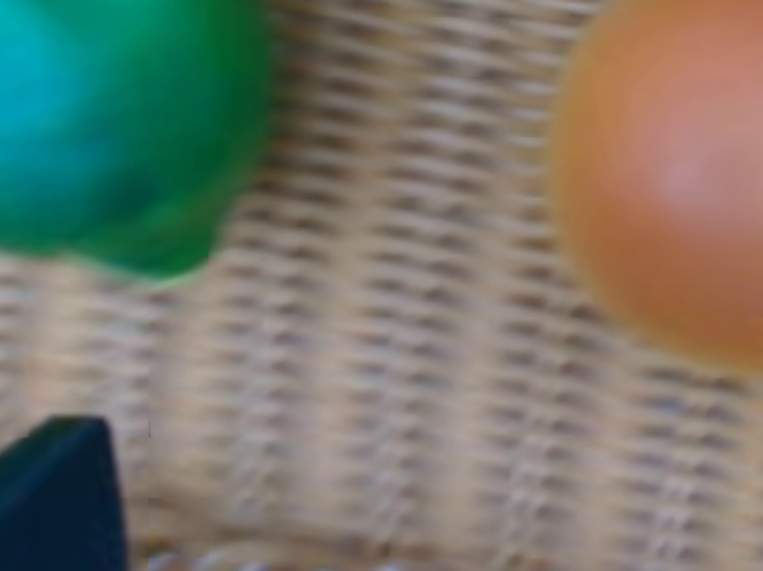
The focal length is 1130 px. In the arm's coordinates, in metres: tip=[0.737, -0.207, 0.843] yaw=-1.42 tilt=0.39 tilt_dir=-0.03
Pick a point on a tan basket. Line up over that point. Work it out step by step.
Tan basket: pixel (389, 374)
Spot straight below the gripper: (498, 338)
Gap right in the image ≈ -0.020 m
Gap up in the image ≈ -0.006 m
Image right, in the arm's axes = (cos(yaw), sin(yaw)) = (cos(-1.42), sin(-1.42)) = (0.150, -0.989)
Image up, in the arm's axes = (-sin(yaw), cos(yaw)) = (0.989, 0.150)
Move = gap right × image right + gap up × image up = -0.020 × (0.150, -0.989) + (-0.006) × (0.989, 0.150) = (-0.009, 0.019) m
New position = tip + move = (0.737, -0.207) + (-0.009, 0.019) = (0.728, -0.188) m
Length of the move = √((-0.009)² + 0.019²) = 0.021 m
Lined up before moving (within 0.02 m)? 0.021 ≥ 0.02, so no
